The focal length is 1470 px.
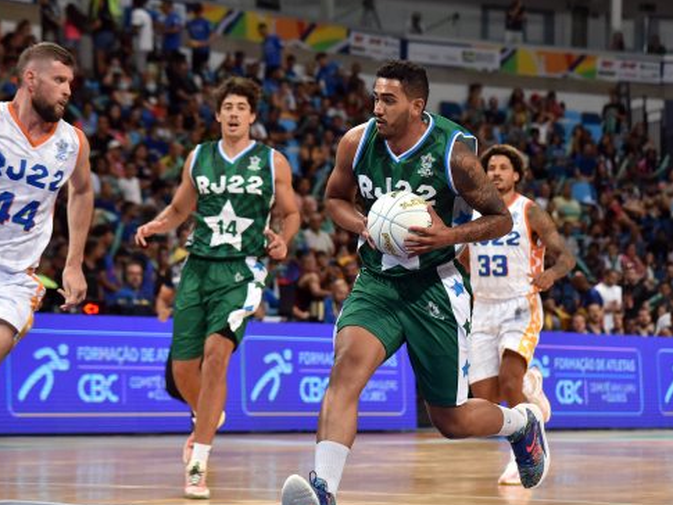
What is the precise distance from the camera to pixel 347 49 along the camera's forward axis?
107 feet

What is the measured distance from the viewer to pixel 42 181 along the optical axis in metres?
7.38

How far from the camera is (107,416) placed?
1624 centimetres

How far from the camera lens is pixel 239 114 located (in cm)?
1021

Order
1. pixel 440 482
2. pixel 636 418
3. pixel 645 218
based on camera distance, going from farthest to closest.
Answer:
pixel 645 218
pixel 636 418
pixel 440 482

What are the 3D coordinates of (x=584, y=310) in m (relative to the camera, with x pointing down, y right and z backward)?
(0.87, 3.73, -21.98)

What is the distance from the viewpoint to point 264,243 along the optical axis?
10262 mm

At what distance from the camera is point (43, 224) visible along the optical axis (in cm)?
745

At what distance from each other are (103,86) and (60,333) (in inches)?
350

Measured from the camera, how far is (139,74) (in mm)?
25279

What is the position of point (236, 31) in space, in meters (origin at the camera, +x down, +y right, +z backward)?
(-4.64, -2.09, -30.79)

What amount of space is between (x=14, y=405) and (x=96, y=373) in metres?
1.03

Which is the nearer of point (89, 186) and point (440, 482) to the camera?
point (89, 186)

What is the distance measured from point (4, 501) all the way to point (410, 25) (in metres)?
29.2

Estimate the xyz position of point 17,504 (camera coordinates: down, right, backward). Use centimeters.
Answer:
(144, -182, -841)

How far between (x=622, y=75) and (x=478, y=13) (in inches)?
170

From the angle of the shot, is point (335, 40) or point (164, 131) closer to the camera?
point (164, 131)

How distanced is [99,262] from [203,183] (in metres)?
7.82

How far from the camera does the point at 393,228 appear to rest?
6809 millimetres

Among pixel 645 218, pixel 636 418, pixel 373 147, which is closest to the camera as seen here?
pixel 373 147

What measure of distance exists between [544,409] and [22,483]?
3.94 metres

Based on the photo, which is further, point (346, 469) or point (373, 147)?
point (346, 469)

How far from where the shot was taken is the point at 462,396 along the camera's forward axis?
23.7ft
